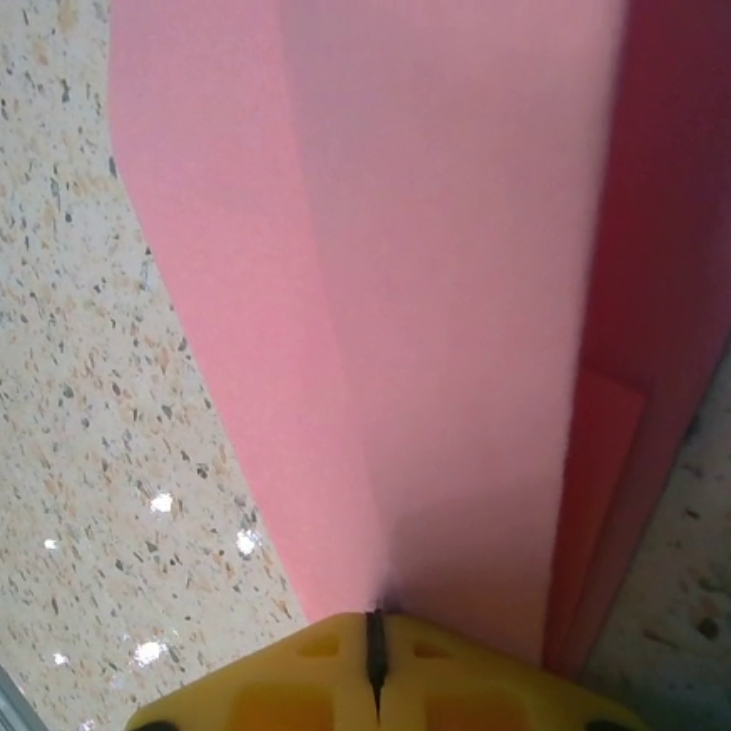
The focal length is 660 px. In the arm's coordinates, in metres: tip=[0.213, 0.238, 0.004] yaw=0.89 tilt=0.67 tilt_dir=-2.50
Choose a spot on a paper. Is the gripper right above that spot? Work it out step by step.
Paper: at (403, 301)
Where the gripper would land: (385, 648)
Gap right in the picture ≈ 0.005 m
Gap up in the picture ≈ 0.050 m
Picture right, in the arm's axes = (cos(yaw), sin(yaw)) = (cos(0.89), sin(0.89)) = (0.629, 0.777)
Picture up, in the arm's axes = (-sin(yaw), cos(yaw)) = (-0.777, 0.629)
Move = gap right × picture right + gap up × picture up = 0.005 × (0.629, 0.777) + 0.050 × (-0.777, 0.629) = (-0.036, 0.035) m
New position = tip + move = (0.213, 0.238) + (-0.036, 0.035) = (0.177, 0.273) m
Distance to move = √((-0.036)² + 0.035²) = 0.050 m
Lined up (within 0.02 m)? 0.050 ≥ 0.02, so no
